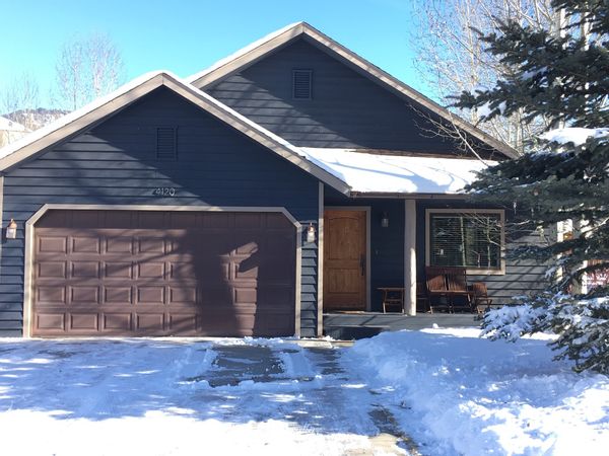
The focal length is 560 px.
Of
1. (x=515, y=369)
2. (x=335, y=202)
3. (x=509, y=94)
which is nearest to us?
(x=509, y=94)

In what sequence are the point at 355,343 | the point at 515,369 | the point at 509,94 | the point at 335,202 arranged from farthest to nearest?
the point at 335,202
the point at 355,343
the point at 515,369
the point at 509,94

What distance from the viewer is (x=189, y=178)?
10406 mm

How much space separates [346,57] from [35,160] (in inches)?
264

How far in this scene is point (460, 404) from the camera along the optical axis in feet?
17.9

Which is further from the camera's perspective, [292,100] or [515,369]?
[292,100]

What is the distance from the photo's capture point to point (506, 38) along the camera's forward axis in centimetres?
579

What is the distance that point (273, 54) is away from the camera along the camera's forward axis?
12594 millimetres

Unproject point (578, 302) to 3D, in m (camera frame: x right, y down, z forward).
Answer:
(2.70, 0.74, 5.52)

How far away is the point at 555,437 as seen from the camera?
171 inches

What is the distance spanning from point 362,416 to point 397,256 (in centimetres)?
667

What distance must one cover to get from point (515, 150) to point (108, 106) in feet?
25.6

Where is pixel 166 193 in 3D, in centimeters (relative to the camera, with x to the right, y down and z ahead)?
(-254, -65, 1035)

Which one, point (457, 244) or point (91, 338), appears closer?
point (91, 338)

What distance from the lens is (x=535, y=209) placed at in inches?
267

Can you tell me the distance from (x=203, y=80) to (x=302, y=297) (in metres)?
5.31

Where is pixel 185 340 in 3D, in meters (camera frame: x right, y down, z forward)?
(-2.15, 2.04, 10.10)

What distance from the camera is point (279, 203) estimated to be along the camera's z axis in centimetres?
1048

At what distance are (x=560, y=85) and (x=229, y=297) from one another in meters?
6.69

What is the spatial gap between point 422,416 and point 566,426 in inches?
57.7

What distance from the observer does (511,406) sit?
17.3 feet

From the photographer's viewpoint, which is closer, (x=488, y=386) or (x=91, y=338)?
(x=488, y=386)

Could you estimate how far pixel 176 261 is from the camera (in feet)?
34.3
